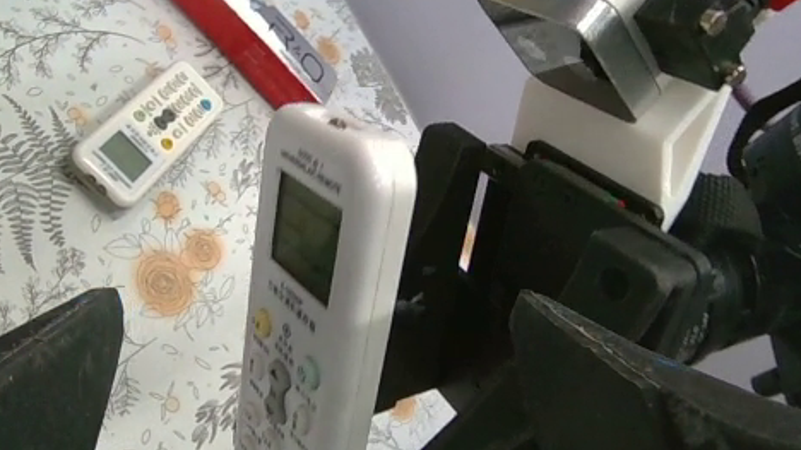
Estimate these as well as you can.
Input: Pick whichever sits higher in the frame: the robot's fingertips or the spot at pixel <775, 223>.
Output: the spot at pixel <775, 223>
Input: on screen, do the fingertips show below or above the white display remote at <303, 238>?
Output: below
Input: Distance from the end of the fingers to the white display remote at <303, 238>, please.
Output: 1.7 centimeters
